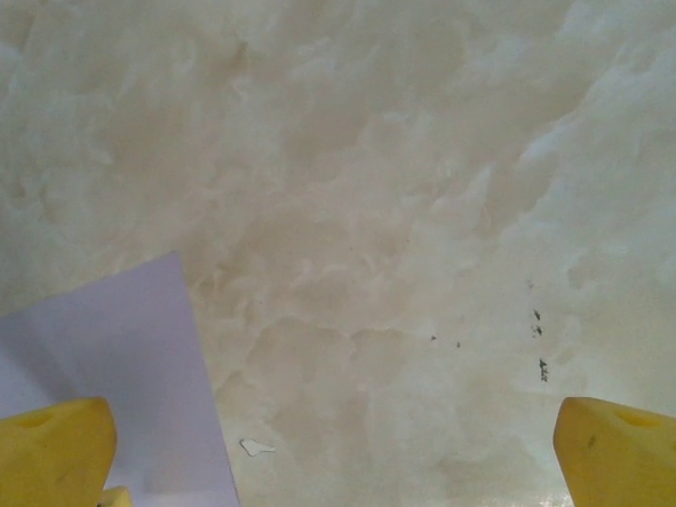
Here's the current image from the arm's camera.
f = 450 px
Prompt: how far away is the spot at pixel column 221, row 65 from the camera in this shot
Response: About 17.8 centimetres

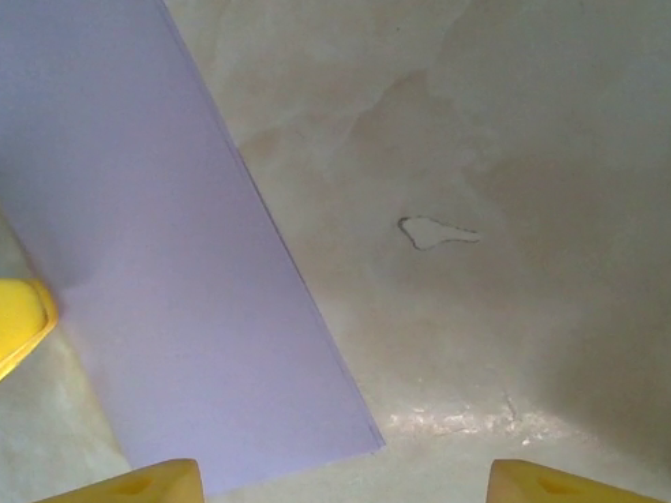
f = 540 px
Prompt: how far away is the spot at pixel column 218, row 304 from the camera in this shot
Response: About 14.5 centimetres

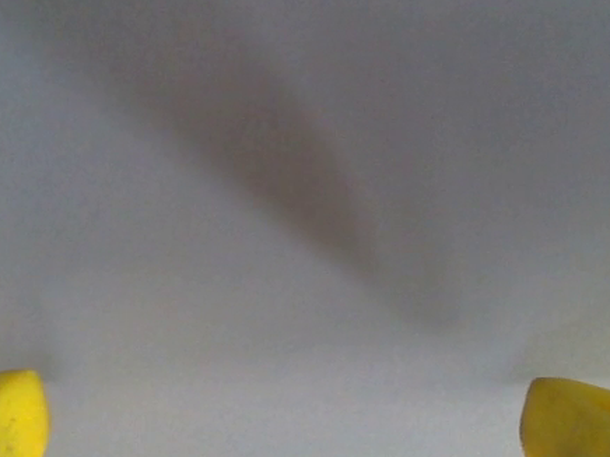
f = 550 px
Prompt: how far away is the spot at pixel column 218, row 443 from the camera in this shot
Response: About 10.8 centimetres

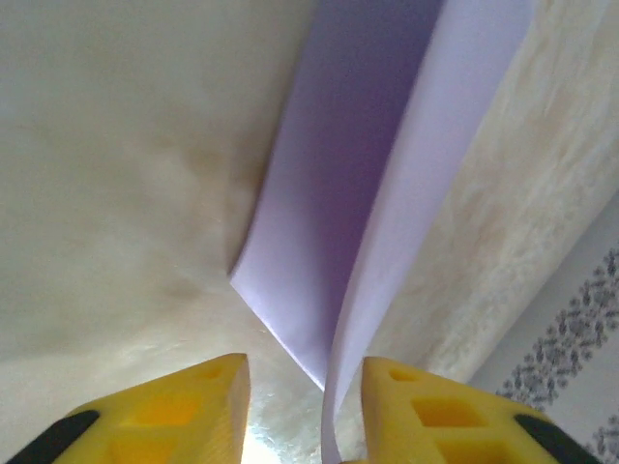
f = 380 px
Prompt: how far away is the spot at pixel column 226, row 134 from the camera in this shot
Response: About 8.3 centimetres

